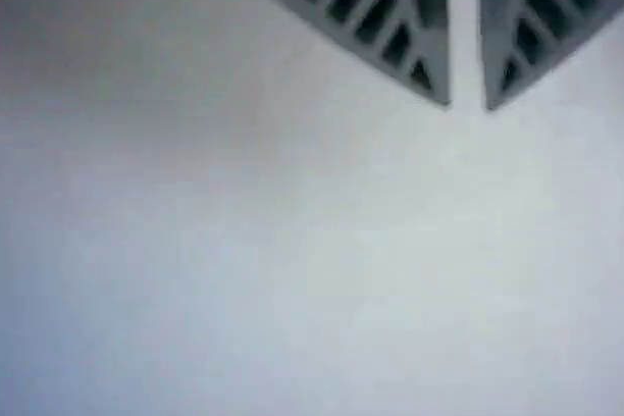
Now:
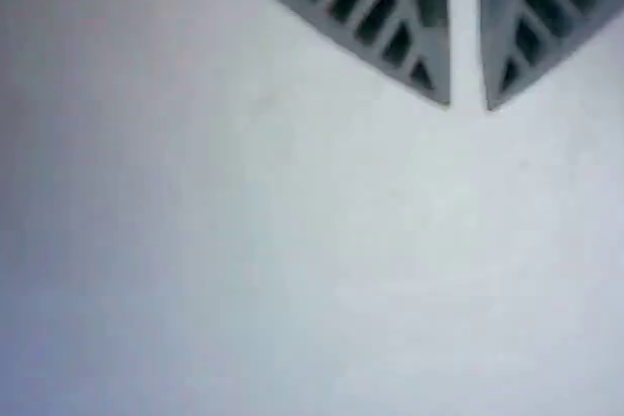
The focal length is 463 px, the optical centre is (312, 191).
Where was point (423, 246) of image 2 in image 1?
[409, 262]
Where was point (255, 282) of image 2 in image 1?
[253, 297]
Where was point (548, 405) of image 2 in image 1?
[523, 410]
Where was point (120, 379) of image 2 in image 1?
[129, 387]
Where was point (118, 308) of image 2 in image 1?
[127, 321]
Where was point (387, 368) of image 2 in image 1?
[375, 376]
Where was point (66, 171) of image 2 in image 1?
[79, 194]
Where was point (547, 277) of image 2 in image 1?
[523, 291]
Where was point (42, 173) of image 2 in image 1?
[57, 196]
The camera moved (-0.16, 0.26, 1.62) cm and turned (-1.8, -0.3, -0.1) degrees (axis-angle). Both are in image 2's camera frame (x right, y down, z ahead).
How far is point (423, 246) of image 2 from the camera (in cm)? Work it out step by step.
Same point in image 1: (409, 262)
Lens distortion: small
Without the rotation = (409, 262) rotated by (1.8, 0.3, 0.1) degrees = (411, 247)
Parallax in x = 411 - 423 = -12 px
Pixels from centre = 411 - 312 = 99 px
Depth = (focal length * move right - pixels from centre * move ahead) / parallax = (463 * (-0.16) - 99 * 1.62) / (-12) = (-74.08 - 160.38) / (-12) = -234.46 / (-12) = 19.5 cm
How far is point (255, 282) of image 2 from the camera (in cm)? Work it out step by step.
Same point in image 1: (253, 297)
Lens distortion: small
Without the rotation = (253, 297) rotated by (1.8, 0.3, 0.1) degrees = (256, 282)
Parallax in x = 256 - 255 = 1 px, too small to triangulate
Depth: about 17.6 cm
